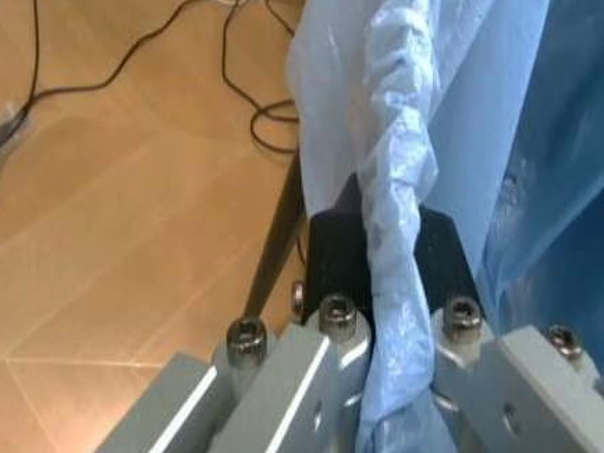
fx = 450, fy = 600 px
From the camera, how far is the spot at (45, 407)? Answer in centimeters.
77.0 centimeters.
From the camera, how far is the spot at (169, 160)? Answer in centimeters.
99.3 centimeters.
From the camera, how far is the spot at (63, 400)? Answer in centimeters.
78.1 centimeters.
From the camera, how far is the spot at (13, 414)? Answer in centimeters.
75.8 centimeters.
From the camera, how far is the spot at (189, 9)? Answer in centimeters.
117.4 centimeters.
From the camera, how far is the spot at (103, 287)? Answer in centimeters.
86.2 centimeters.
